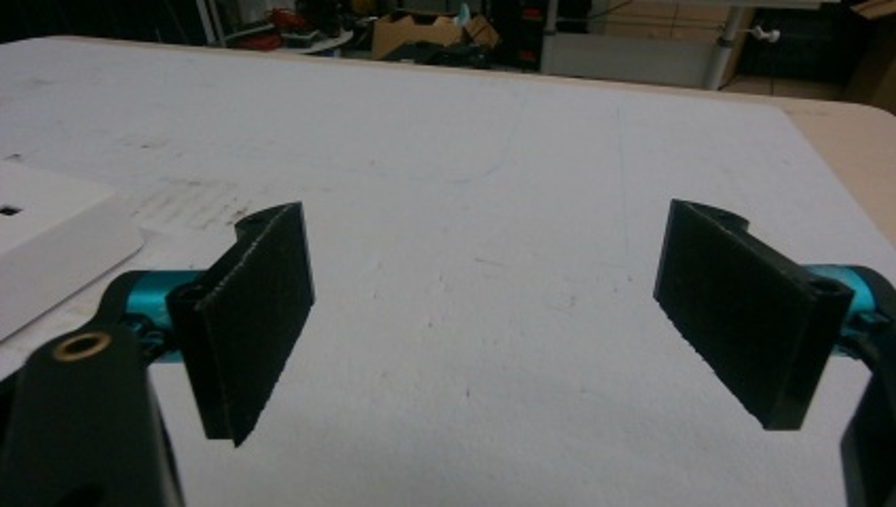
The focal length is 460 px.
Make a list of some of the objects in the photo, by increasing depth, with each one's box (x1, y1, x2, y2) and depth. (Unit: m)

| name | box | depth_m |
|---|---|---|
| white plastic box | [0, 161, 142, 338] | 0.175 |
| brown cardboard box | [372, 11, 499, 59] | 2.435 |

